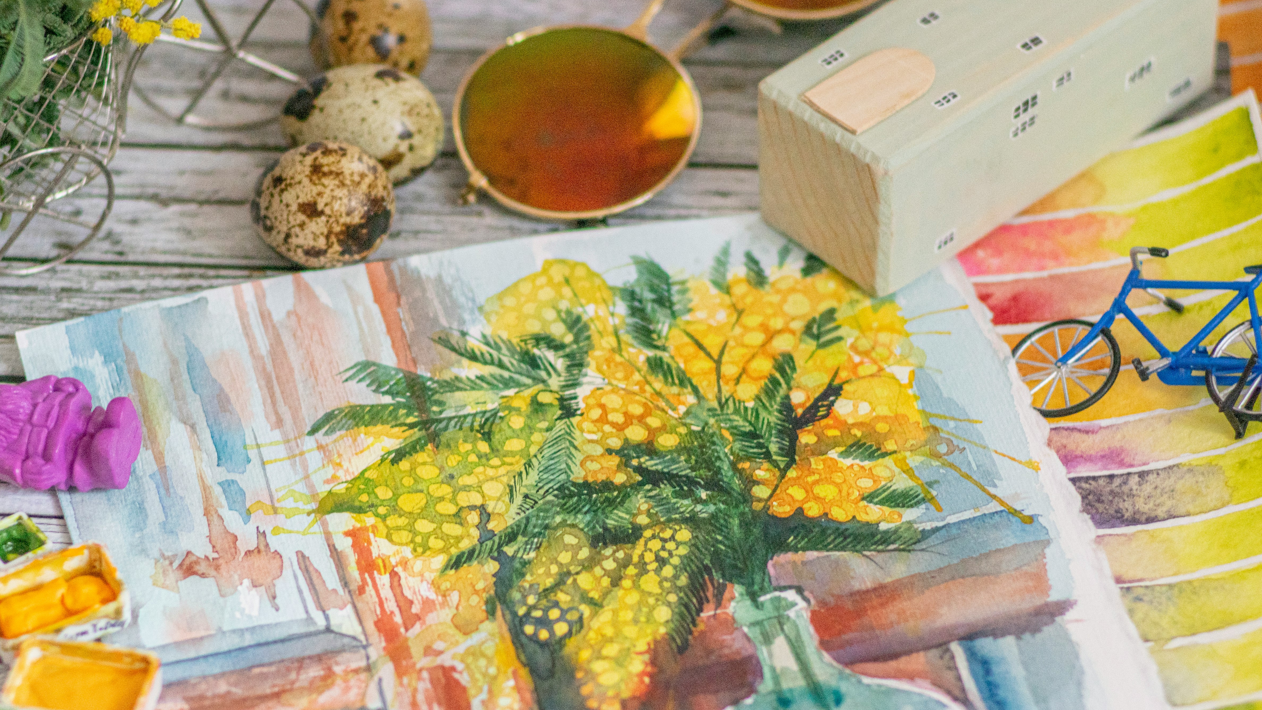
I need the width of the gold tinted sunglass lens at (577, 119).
52 mm

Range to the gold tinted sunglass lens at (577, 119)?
482 mm

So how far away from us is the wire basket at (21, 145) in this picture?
443 mm

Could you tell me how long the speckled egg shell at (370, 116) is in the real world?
34 mm

